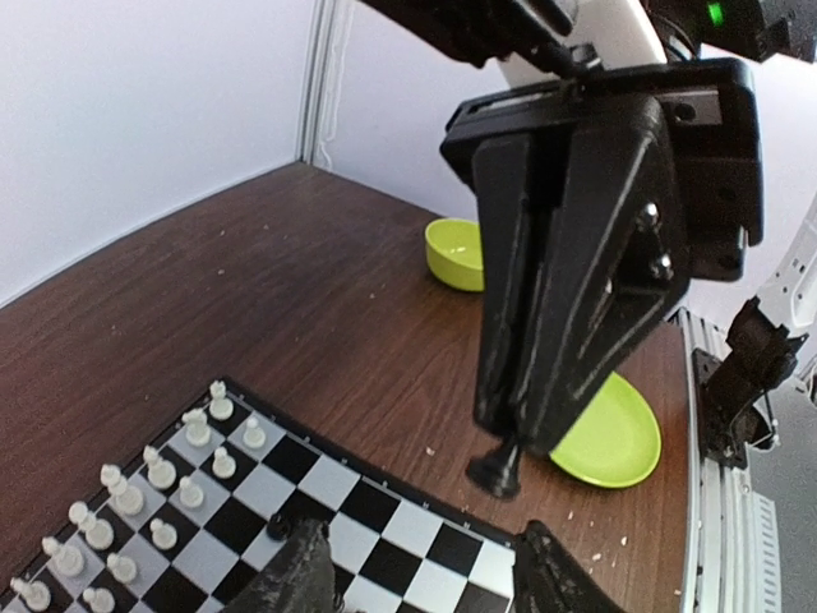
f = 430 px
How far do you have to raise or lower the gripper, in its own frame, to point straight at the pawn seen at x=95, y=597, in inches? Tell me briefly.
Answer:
Go 4.7 inches down.
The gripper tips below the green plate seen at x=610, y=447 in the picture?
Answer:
Yes.
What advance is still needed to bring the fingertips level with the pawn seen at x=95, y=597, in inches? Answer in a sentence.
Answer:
In the gripper's forward direction, the gap from the tips to the pawn seen at x=95, y=597 measures 0.6 inches.
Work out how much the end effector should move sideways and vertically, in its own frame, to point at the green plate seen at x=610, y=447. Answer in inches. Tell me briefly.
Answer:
It's 6.9 inches right and 6.8 inches down.
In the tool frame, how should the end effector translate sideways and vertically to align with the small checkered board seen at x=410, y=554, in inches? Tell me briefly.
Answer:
Move the gripper 0.3 inches left and 6.0 inches down.
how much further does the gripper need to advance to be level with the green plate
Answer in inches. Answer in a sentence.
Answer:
The forward distance from the fingertips along the gripper's pointing direction to the green plate is 8.7 inches.
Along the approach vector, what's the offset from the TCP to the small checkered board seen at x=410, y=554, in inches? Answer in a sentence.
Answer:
The forward distance from the fingertips along the gripper's pointing direction to the small checkered board is 3.9 inches.
